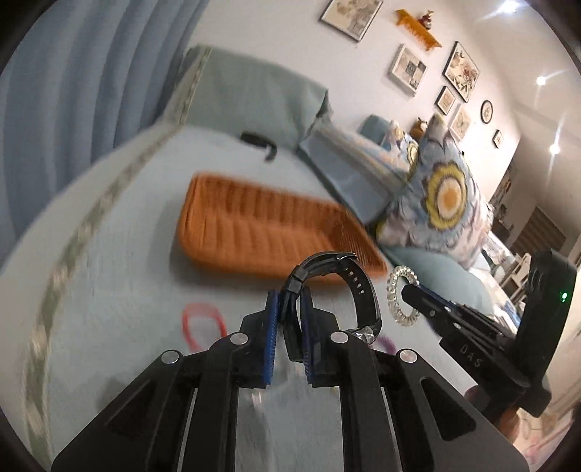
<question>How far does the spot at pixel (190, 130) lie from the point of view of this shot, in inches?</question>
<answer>32.0</answer>
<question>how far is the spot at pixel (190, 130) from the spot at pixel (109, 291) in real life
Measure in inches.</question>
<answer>33.8</answer>
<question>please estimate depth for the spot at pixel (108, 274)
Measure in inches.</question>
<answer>7.5</answer>
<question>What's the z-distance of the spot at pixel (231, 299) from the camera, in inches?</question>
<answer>9.6</answer>
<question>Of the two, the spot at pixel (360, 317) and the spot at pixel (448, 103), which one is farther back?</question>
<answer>spot at pixel (448, 103)</answer>
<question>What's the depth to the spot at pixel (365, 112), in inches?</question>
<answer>50.9</answer>
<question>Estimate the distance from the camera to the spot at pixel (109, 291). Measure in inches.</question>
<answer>7.0</answer>
